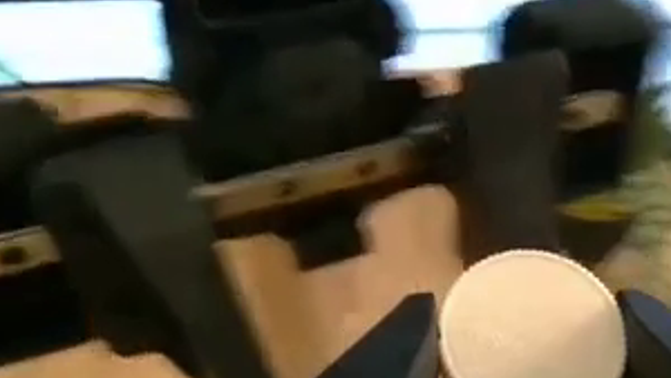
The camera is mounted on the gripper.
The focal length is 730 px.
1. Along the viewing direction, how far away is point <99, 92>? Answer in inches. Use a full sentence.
The estimated depth of point <99, 92> from the camera is 29.4 in.
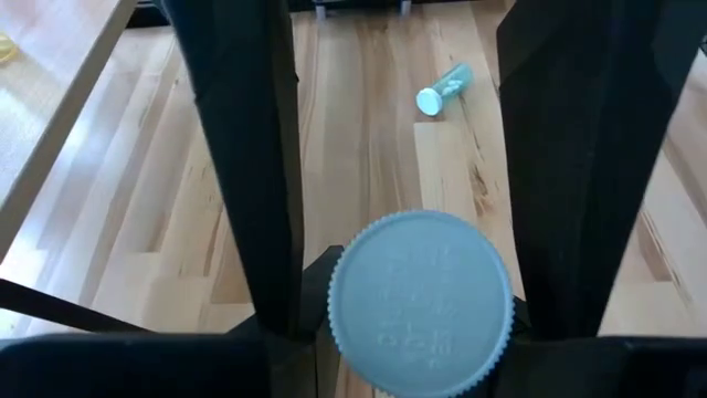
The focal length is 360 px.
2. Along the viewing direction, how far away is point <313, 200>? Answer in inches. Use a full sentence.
The estimated depth of point <313, 200> from the camera is 12.2 in.
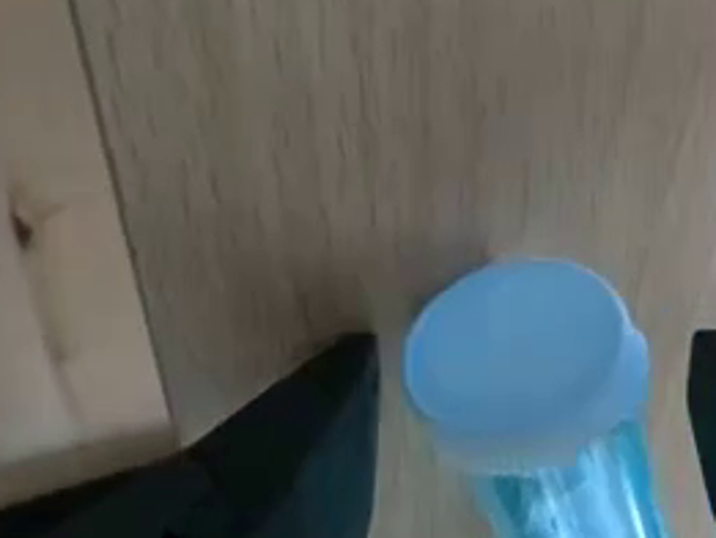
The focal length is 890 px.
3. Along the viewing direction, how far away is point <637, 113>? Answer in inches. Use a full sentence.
The estimated depth of point <637, 113> from the camera is 4.1 in.
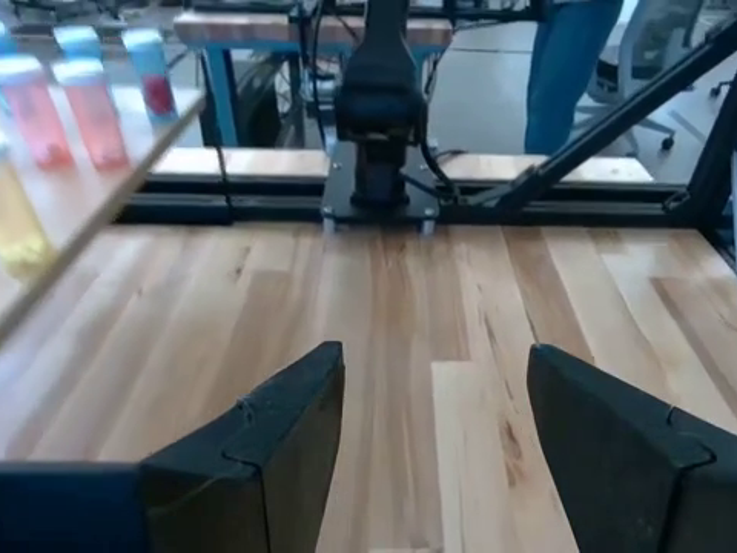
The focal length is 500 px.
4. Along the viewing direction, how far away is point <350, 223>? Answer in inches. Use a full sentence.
The estimated depth of point <350, 223> from the camera is 20.9 in.
